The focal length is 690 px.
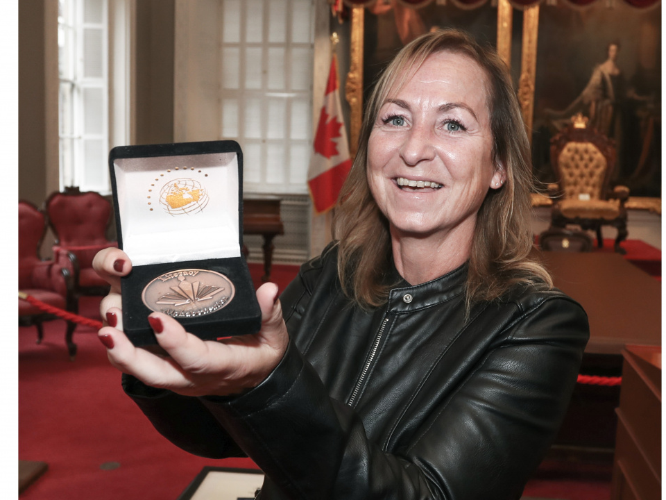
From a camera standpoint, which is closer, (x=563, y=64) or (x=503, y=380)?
(x=503, y=380)

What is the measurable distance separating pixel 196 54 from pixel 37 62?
3.40 m

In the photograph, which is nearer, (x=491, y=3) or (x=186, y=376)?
(x=186, y=376)

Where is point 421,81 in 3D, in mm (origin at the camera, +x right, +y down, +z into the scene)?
(170, -324, 1324)

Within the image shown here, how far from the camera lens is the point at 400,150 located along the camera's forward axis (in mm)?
1355

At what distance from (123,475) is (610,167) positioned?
8.15 metres

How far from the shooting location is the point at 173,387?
796 millimetres

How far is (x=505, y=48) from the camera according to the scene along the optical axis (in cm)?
1000

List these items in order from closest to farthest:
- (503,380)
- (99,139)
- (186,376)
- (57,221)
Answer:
(186,376) < (503,380) < (57,221) < (99,139)

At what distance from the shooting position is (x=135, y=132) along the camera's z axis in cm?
920

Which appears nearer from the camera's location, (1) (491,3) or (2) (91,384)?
(2) (91,384)

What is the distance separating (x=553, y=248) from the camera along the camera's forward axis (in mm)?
8161

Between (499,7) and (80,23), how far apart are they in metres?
5.77

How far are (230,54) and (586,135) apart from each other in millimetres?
5309

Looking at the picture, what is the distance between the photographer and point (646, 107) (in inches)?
393

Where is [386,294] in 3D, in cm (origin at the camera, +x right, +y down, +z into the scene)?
(11, 9, 145)

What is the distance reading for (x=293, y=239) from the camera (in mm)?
10647

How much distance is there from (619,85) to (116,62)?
7053 millimetres

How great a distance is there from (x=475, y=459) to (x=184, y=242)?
545 millimetres

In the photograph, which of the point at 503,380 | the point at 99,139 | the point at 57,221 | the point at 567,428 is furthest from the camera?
the point at 99,139

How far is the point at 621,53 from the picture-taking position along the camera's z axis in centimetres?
997

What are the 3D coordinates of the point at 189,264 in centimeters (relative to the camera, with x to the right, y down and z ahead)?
(-22, 2, 103)

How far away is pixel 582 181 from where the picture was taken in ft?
31.6
